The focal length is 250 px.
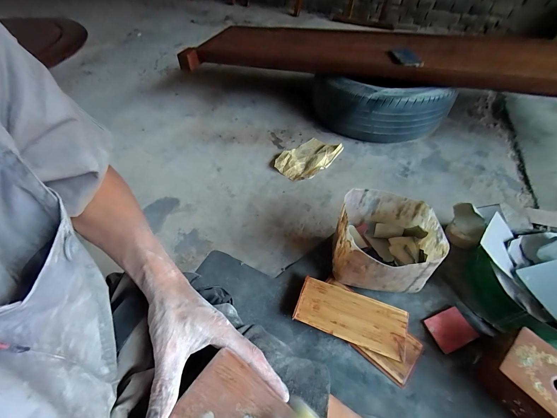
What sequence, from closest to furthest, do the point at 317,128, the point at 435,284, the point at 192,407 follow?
the point at 192,407
the point at 435,284
the point at 317,128

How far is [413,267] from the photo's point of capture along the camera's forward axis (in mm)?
509

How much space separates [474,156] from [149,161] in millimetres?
1270

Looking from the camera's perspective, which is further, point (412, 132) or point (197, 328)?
point (412, 132)

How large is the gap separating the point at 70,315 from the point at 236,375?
14.2 centimetres

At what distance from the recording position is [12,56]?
16.3 centimetres

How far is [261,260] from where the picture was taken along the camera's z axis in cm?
72.0

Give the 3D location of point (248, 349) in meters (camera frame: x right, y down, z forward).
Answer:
(-0.030, 0.142, 0.253)

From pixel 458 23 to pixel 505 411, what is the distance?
210.7 centimetres

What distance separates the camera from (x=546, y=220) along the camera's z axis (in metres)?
0.77

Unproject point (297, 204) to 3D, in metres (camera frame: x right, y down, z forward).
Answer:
(0.063, -0.015, 0.850)

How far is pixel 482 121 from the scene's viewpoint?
1.07 meters

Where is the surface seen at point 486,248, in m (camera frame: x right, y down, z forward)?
(0.492, 0.093, 0.593)

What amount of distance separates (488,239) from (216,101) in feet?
4.11

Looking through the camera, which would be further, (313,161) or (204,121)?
(204,121)

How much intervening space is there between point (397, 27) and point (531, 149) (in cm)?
155.3

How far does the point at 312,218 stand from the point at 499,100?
1132 mm

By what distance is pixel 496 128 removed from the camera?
104.8cm

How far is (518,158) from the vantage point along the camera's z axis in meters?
0.94

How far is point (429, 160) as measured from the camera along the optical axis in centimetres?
94.3

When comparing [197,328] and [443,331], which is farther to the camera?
[443,331]

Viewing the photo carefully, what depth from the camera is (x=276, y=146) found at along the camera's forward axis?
1047 mm

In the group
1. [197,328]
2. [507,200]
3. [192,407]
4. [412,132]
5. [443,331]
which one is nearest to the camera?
[192,407]
